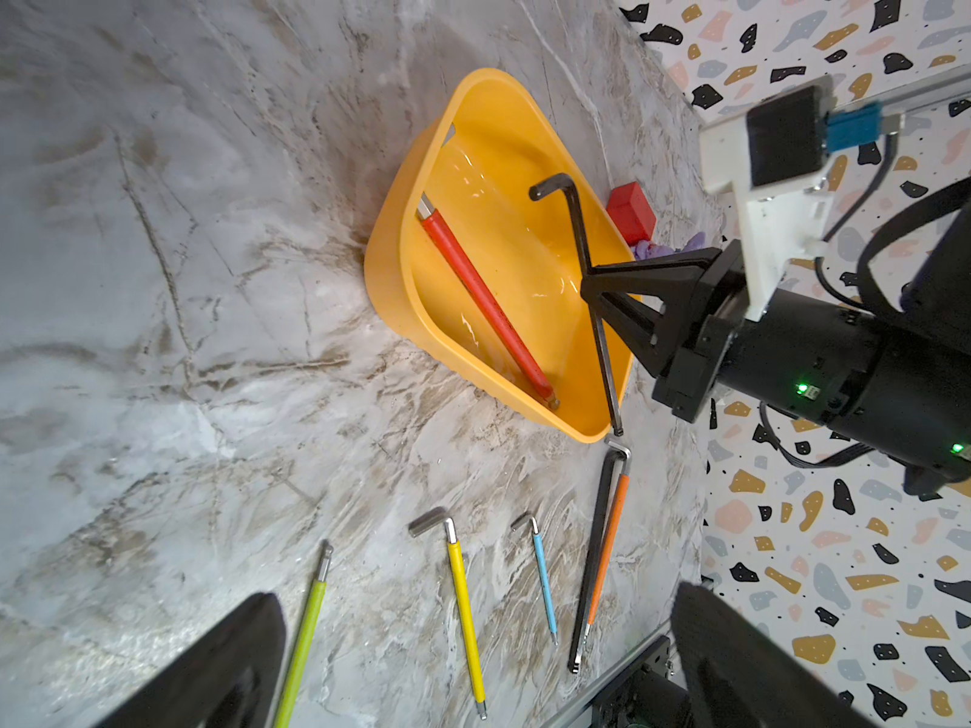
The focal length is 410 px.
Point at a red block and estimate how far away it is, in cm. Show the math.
Location: (629, 208)
Opposite edges: (617, 187), (644, 239)
Size in the image = √((644 - 617)² + (239 - 187)²) = 59 px
Real size ≈ 5.9 cm
Distance = focal length × real size / size in the image = 410 × 5.9 / 59 = 41.0 cm
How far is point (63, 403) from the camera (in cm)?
17.0
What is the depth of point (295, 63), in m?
0.224
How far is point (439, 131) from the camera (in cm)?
21.0
